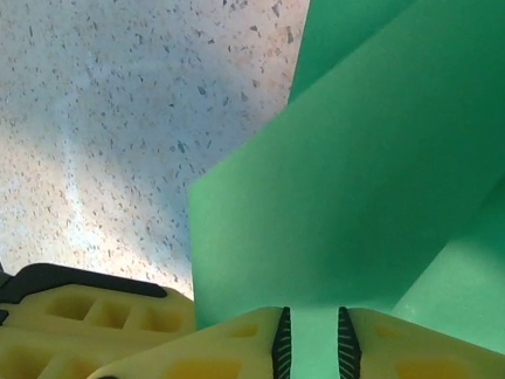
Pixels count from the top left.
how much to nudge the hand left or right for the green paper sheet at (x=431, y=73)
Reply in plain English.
0.9 inches right, approximately.
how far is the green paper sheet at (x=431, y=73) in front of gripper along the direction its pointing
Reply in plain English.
I'd say 0.9 inches.
